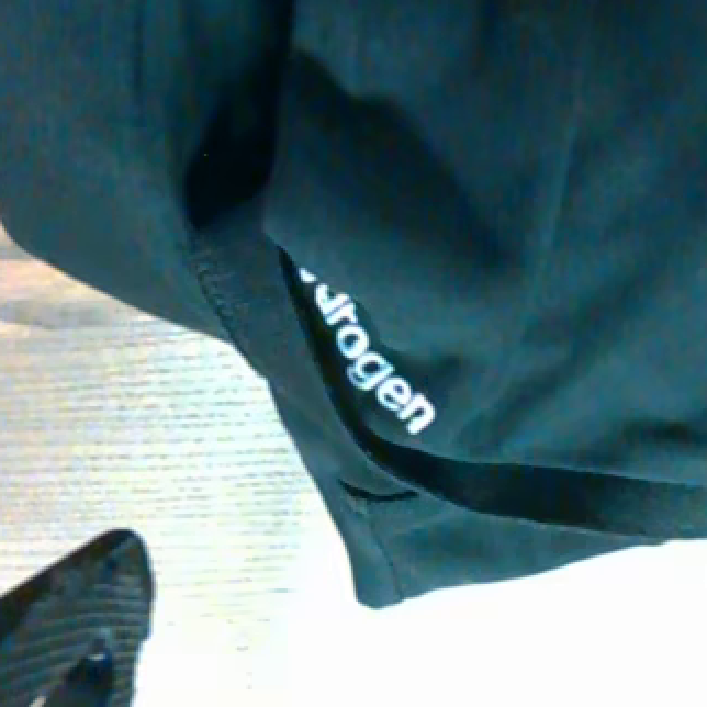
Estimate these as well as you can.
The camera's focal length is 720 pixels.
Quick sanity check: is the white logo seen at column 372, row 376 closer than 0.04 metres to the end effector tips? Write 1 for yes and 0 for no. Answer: 0
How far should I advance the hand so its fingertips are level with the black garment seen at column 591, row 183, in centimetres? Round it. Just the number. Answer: 8
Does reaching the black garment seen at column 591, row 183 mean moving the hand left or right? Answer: right
